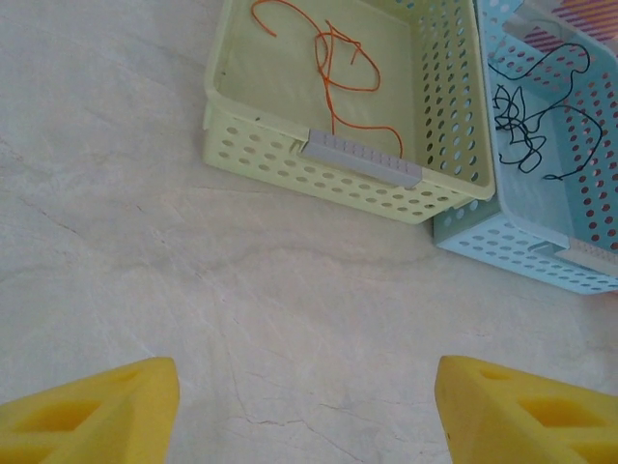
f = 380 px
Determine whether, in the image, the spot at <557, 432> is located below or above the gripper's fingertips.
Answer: Below
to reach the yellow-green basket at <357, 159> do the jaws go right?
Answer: Yes
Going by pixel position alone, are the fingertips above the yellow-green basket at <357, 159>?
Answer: No
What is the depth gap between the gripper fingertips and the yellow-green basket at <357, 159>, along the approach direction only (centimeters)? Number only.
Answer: 15.8
